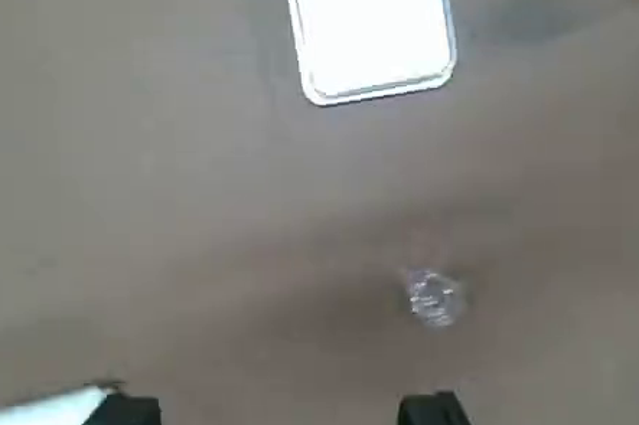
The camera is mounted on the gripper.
**Question:** Measure the width of the measuring cup from the image.
**Answer:** 6.4 cm

**Question:** Camera distance of the measuring cup?
**Answer:** 59.9 cm

